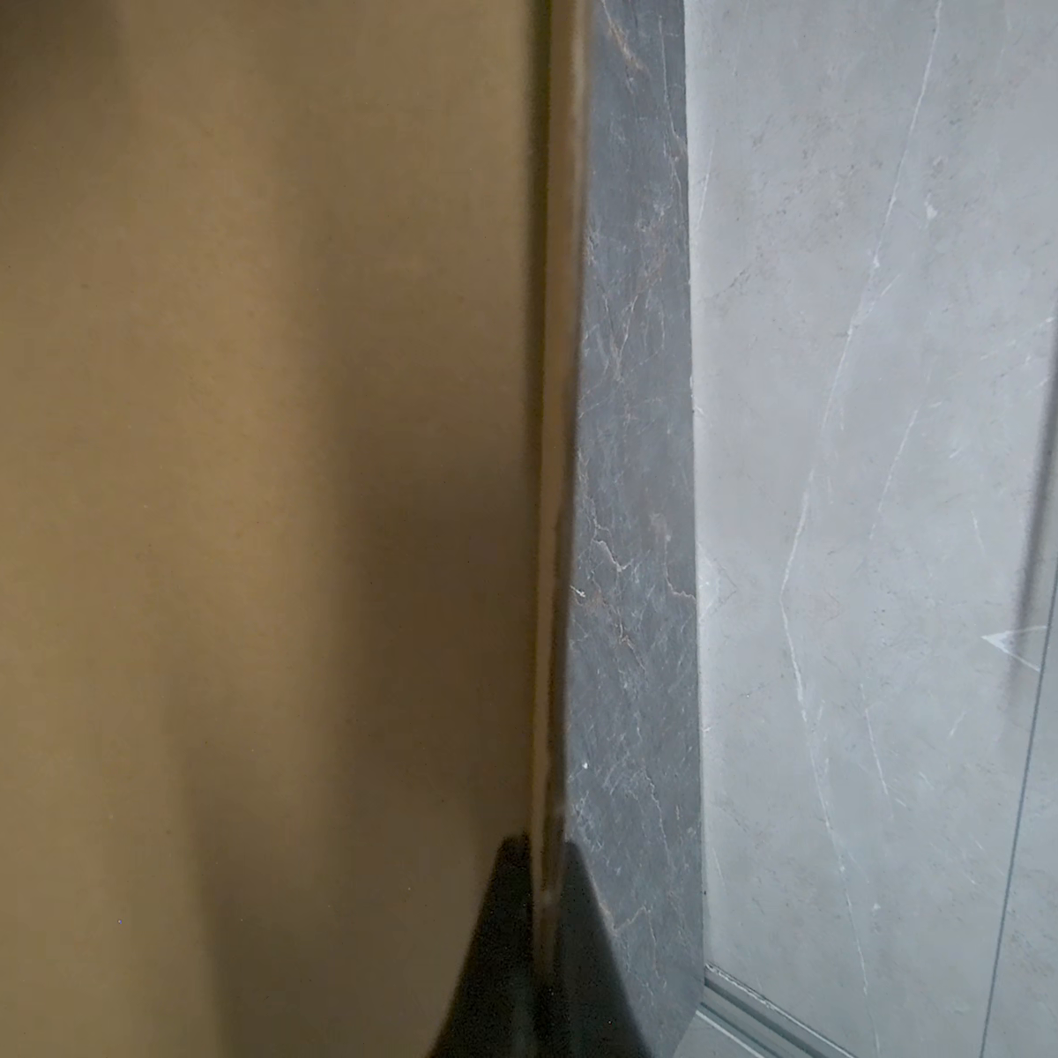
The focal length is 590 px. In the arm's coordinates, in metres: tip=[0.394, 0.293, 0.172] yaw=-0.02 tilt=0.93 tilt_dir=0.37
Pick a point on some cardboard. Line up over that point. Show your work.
Cardboard: pixel (137, 292)
Where the gripper would land: (175, 643)
Gap right in the picture ≈ -0.033 m
Gap up in the picture ≈ 0.085 m
Picture right, in the arm's axes = (cos(yaw), sin(yaw)) = (cos(-0.02), sin(-0.02)) = (1.000, -0.020)
Picture up, in the arm's axes = (-sin(yaw), cos(yaw)) = (0.020, 1.000)
Move = gap right × picture right + gap up × picture up = -0.033 × (1.000, -0.020) + 0.085 × (0.020, 1.000) = (-0.031, 0.086) m
Target = tip + move = (0.394, 0.293) + (-0.031, 0.086) = (0.363, 0.379) m
Length of the move = √((-0.031)² + 0.086²) = 0.091 m
Lined up already (within 0.02 m)? 0.091 ≥ 0.02, so no
